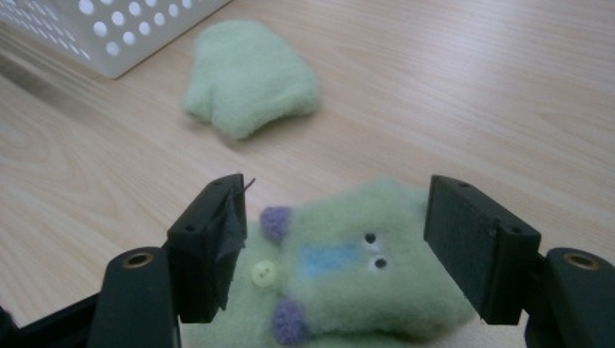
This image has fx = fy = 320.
**Question:** What depth does the camera see the basket at column 109, row 35 at (centimeters)? No need to be exact.
**Answer:** 23 centimeters.

**Question:** which of the plain mitten at column 250, row 76 and the fuzzy green mitten at column 348, row 267 does the camera see from farther away
**Answer:** The plain mitten.

**Question:** Tell me the distance between the basket at column 109, row 35 and the fuzzy green mitten at column 348, row 267. I need it in centimeters. No need to be exact.
**Answer:** 23 centimeters.

